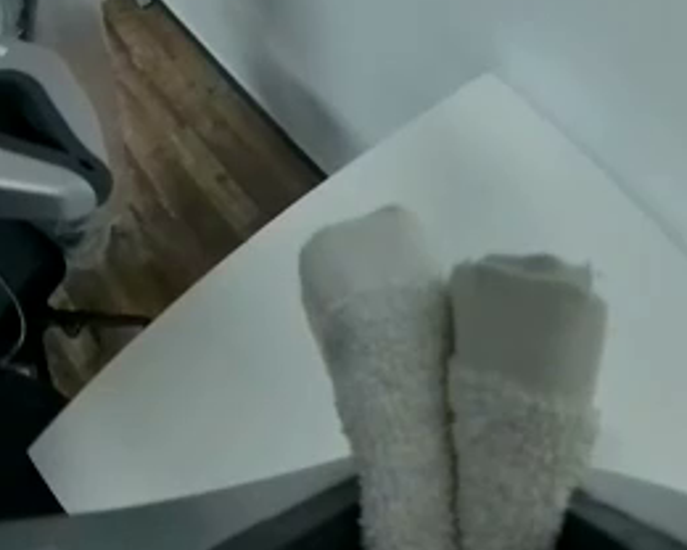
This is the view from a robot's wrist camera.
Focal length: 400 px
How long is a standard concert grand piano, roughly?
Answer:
A concert grand piano is usually about 2.7 metres long, or roughly 9 feet.
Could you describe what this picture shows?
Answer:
Two fuzzy, pale-tipped gripper fingers reach over an empty white tabletop, with a wood-look floor and some grey and black equipment off to the left.
Estimate the distance from the camera to the surface at column 387, row 128. Use millimeters. A rough figure will do. Just the number.
Answer:
733
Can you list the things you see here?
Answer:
White tabletop, two fuzzy pale gripper fingers, wood-look floor, pale wall, grey and black equipment
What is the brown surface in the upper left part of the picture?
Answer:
It is a floor with a wood-grain look.
Of the two, the surface at column 175, row 91 and the point at column 469, row 421, which is closest to the camera?
Answer:
point at column 469, row 421
depth check: the surface at column 225, row 210 vs the surface at column 429, row 212, which is farther
Answer:
surface at column 225, row 210
